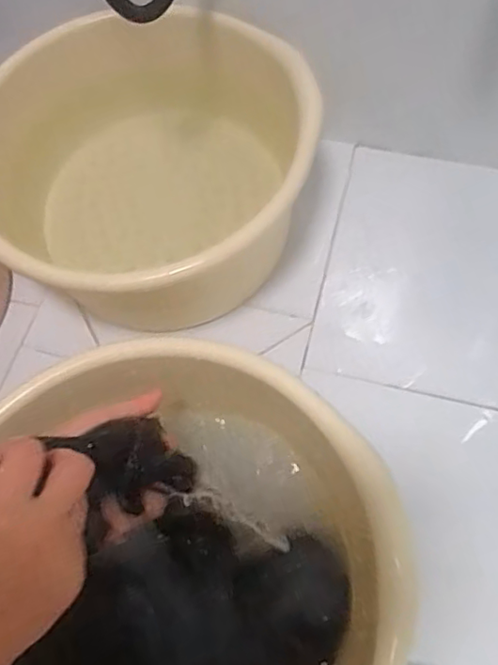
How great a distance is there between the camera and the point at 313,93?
0.52m

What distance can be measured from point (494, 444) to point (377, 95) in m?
0.40

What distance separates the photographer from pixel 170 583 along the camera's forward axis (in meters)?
0.52

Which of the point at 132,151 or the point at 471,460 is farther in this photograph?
the point at 132,151

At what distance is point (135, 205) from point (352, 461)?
1.280ft

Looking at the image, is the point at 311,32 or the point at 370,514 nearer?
the point at 370,514

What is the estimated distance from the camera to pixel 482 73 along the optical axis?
0.61 meters

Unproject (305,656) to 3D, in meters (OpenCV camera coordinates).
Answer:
(0.046, 0.250, 0.494)

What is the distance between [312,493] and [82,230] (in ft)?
1.22

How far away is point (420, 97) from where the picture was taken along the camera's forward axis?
65.4 cm

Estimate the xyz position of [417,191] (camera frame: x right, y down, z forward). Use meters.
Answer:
(0.210, -0.175, 0.716)

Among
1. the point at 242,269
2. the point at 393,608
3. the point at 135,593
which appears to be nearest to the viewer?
the point at 393,608

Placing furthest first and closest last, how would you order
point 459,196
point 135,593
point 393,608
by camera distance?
point 459,196
point 135,593
point 393,608

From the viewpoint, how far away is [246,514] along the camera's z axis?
54.3 centimetres

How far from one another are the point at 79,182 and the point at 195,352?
30.7cm

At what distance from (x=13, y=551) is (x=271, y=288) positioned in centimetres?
40.1

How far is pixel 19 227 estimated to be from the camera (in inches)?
26.19

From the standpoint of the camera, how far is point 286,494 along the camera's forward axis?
1.784 feet

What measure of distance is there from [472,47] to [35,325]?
0.57 metres

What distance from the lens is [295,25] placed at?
1.951ft

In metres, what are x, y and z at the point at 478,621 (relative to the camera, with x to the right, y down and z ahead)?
(0.201, 0.249, 0.538)

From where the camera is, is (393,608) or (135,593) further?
(135,593)

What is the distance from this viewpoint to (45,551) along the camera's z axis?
34.3 centimetres
